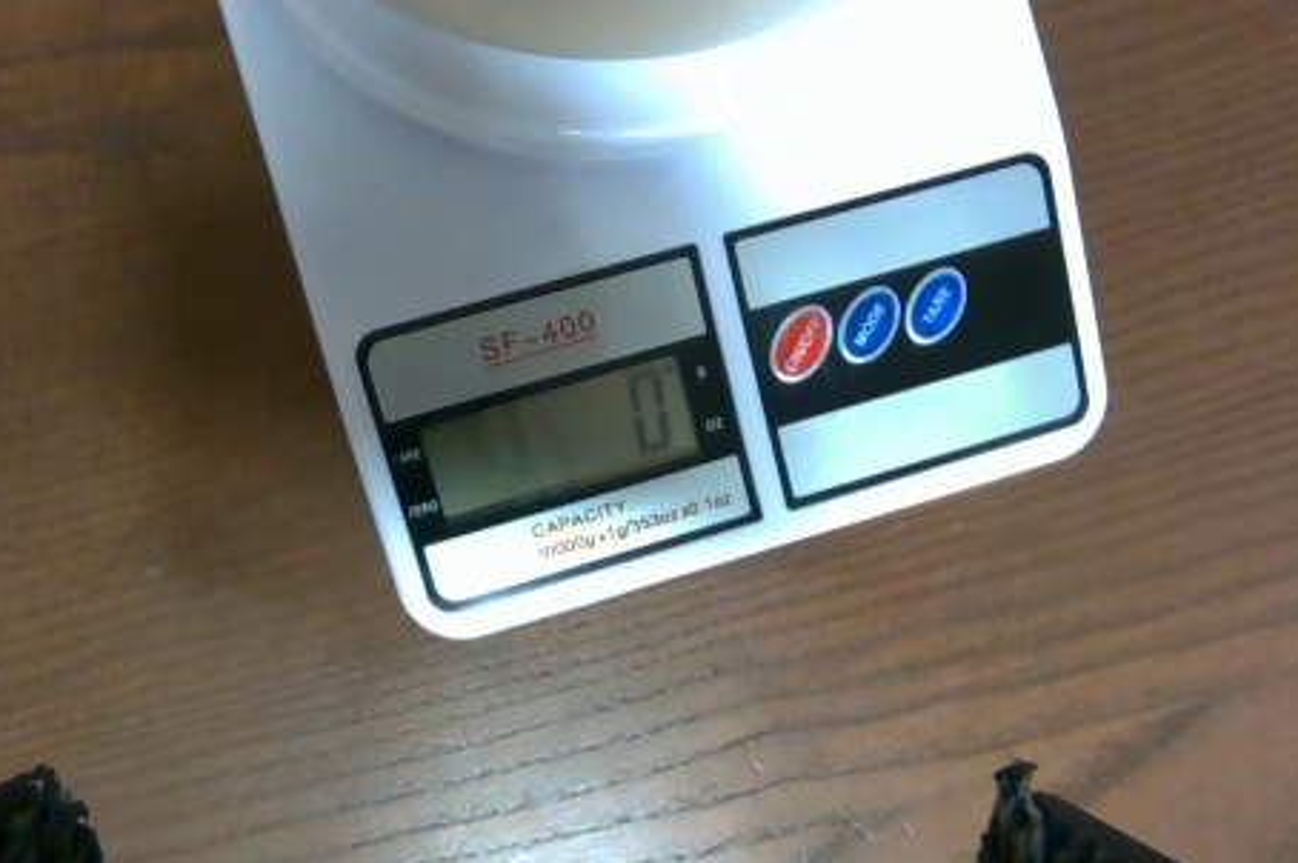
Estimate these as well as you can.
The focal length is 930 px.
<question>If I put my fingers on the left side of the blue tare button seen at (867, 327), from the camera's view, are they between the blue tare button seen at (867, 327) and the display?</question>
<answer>Yes.</answer>
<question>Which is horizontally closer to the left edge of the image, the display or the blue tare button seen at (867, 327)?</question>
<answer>The display.</answer>
